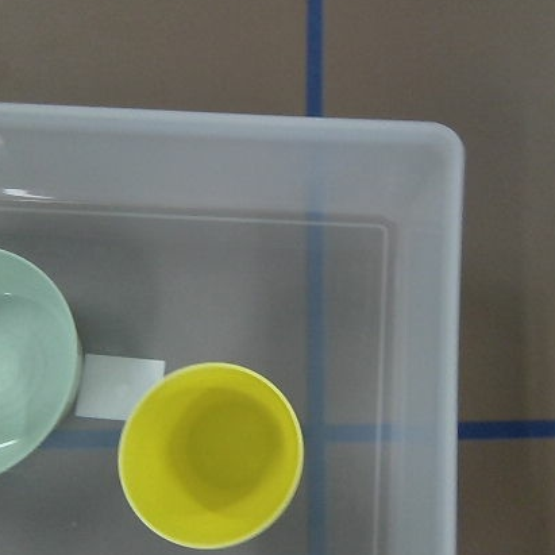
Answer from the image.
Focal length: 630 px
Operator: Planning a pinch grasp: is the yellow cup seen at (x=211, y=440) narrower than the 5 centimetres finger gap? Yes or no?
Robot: no
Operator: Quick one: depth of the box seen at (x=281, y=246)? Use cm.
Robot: around 37.5 centimetres
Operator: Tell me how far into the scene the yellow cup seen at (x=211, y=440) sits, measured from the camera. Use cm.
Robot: around 32.8 centimetres
